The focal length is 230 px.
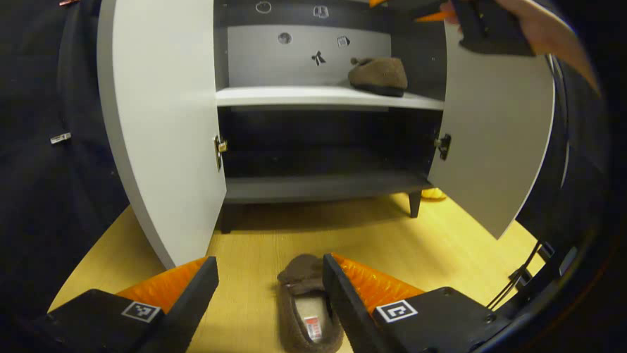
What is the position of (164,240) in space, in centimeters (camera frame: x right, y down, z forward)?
(-12.9, 7.0, 16.2)

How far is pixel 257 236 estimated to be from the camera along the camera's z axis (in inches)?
18.61

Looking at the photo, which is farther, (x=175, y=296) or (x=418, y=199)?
(x=418, y=199)

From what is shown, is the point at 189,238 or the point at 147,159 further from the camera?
the point at 189,238

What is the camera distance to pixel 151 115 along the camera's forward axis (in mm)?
135

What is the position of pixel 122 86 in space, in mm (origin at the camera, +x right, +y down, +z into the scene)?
(-118, -62, 91)

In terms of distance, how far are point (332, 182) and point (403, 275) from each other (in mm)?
268

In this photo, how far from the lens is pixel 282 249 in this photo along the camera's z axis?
44.5 cm

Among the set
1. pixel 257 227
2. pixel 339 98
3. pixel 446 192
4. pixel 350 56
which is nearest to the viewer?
pixel 339 98

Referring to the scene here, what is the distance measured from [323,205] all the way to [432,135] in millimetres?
336

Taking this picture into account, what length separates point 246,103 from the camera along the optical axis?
1.095ft

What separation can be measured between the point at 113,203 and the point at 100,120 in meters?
0.434

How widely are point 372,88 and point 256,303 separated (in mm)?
506

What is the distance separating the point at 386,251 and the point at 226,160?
17.63 inches

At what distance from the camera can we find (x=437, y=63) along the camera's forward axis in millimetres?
404

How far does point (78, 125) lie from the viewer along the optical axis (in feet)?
1.608

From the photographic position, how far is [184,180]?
0.697 feet

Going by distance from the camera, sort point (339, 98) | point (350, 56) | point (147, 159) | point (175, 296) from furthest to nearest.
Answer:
point (350, 56) → point (339, 98) → point (147, 159) → point (175, 296)

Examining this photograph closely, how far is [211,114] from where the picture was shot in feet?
0.980

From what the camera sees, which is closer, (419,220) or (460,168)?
(460,168)

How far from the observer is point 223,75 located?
1.511 feet

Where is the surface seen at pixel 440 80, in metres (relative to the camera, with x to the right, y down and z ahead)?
(0.305, -0.230, 0.412)
